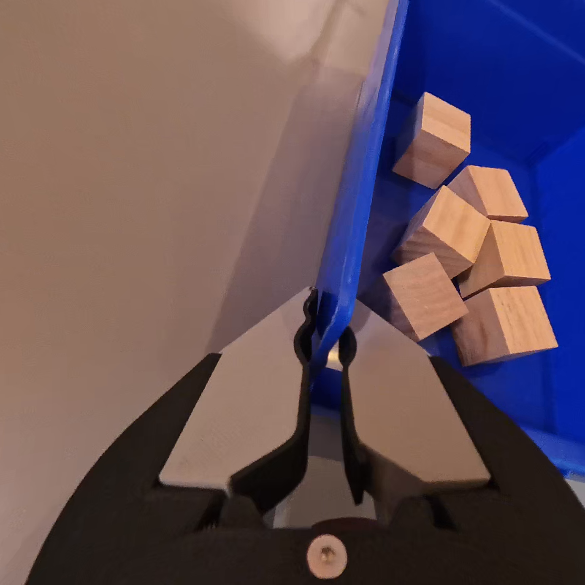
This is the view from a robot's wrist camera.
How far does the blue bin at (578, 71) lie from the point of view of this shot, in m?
0.248

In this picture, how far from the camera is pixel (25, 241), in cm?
17.6

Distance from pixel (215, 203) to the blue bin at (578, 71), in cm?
28.1

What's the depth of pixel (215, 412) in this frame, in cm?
7.7

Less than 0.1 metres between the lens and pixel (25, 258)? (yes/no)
no

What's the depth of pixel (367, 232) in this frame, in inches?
9.0

